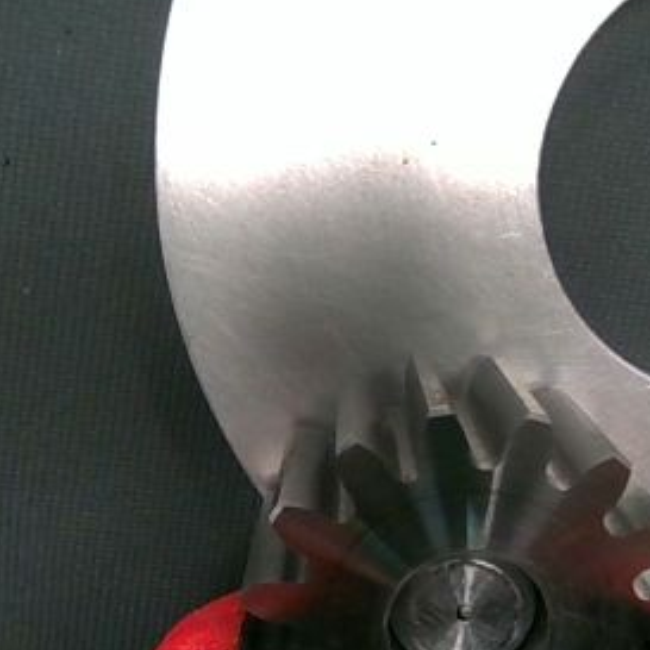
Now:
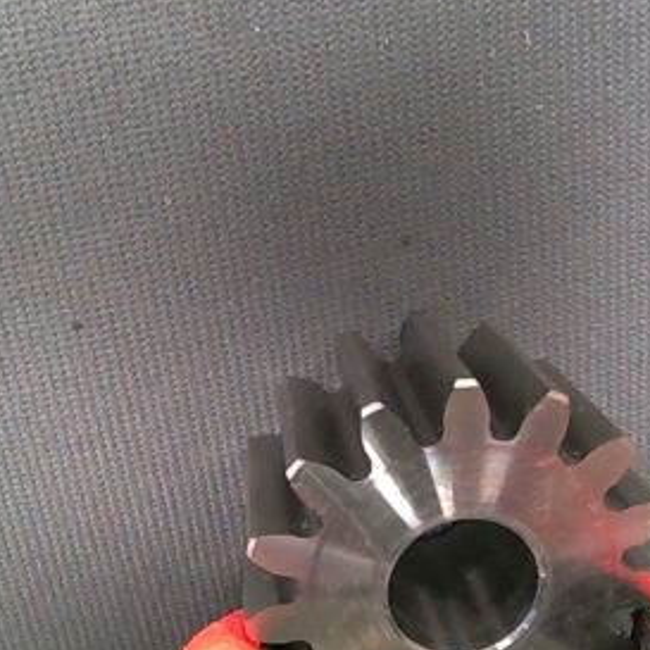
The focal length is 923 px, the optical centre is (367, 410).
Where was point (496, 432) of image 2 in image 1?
moved
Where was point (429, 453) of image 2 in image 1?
moved
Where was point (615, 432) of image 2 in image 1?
moved
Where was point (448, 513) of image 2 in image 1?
moved
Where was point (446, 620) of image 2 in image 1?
moved
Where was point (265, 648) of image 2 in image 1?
on the gripper
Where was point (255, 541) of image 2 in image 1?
moved
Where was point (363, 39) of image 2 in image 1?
out of view
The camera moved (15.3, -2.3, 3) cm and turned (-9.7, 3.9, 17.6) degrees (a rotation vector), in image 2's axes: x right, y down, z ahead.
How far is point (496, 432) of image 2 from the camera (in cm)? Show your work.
Match in image 1: it moved, so can't triangulate
Depth ≈ 8.4 cm
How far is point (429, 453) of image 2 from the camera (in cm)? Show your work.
Match in image 1: it moved, so can't triangulate
Depth ≈ 8.2 cm
